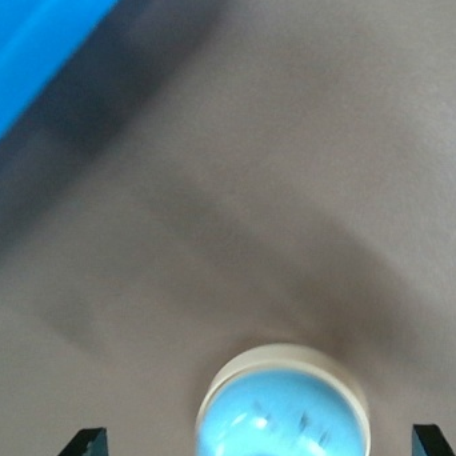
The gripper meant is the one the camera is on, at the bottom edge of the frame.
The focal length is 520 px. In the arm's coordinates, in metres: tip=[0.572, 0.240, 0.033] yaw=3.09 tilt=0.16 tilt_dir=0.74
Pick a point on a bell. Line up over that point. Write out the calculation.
Bell: pixel (284, 454)
Spot straight below the gripper: (259, 435)
Gap right in the image ≈ 0.008 m
Gap up in the image ≈ -0.004 m
Image right, in the arm's axes = (cos(yaw), sin(yaw)) = (cos(3.09), sin(3.09)) = (-0.999, 0.052)
Image up, in the arm's axes = (-sin(yaw), cos(yaw)) = (-0.052, -0.999)
Move = gap right * image right + gap up * image up = 0.008 * (-0.999, 0.052) + (-0.004) * (-0.052, -0.999) = (-0.008, 0.004) m
Goal = tip + move = (0.572, 0.240) + (-0.008, 0.004) = (0.564, 0.244) m
Length of the move = sqrt((-0.008)^2 + 0.004^2) = 0.009 m
Lined up before the move (within 0.02 m)? 0.009 < 0.02, so yes
